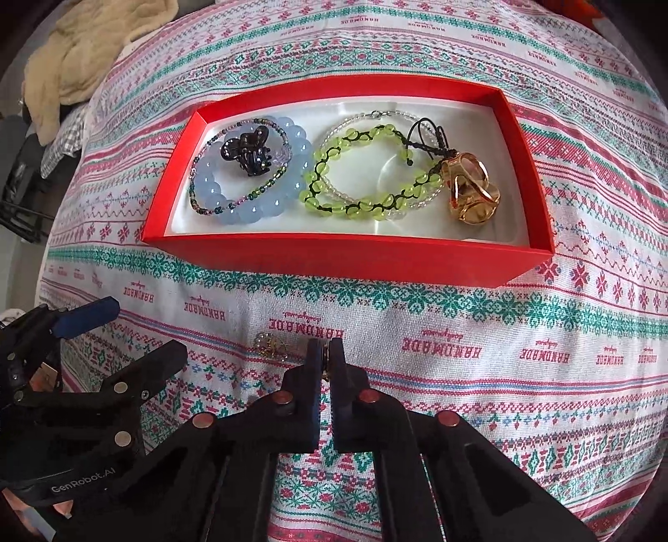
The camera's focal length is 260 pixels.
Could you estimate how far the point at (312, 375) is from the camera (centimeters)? The point at (312, 375) sits about 9.4 cm away.
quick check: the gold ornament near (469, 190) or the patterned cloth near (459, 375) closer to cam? Looks like the gold ornament.
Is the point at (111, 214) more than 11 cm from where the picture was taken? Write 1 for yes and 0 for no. 1
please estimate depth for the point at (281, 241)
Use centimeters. It's roughly 9.1 cm from the lens.
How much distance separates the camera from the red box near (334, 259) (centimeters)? 10.3 cm.
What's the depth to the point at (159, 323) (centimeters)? Maybe 15.4 cm.
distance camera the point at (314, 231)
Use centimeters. It's about 10.8 cm away.
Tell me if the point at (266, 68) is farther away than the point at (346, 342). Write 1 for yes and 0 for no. 1
